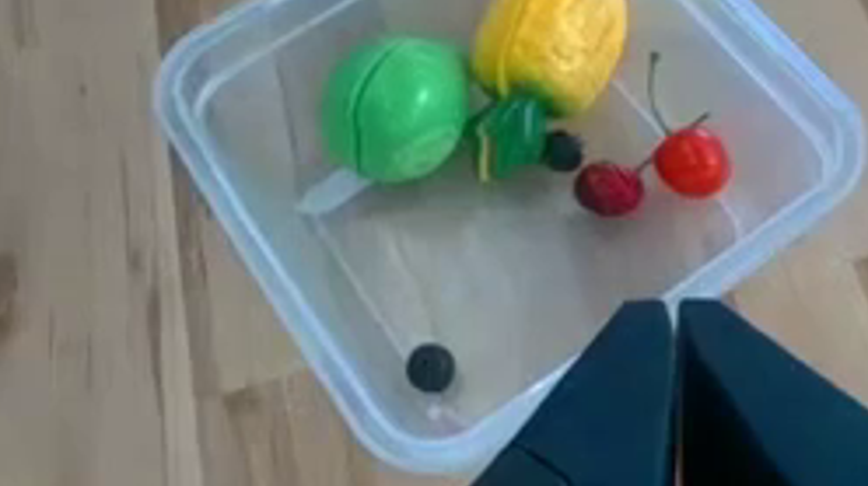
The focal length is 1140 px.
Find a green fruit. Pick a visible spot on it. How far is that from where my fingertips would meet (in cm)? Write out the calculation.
Where the fingertips would meet: at (674, 349), depth ≈ 10.9 cm
Green fruit: at (397, 103), depth ≈ 37.7 cm
Forward = object depth − fingertip depth = 37.7 − 10.9 = 26.8 cm
Right of the fingertips ≈ -6.6 cm
Down from the fingertips ≈ -3.6 cm
Distance = √(forward² + right² + down²) = √(26.8² + (-6.6)² + (-3.6)²) = 27.8 cm
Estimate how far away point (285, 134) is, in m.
0.422
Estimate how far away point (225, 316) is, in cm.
38.7
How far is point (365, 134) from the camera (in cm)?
38.1
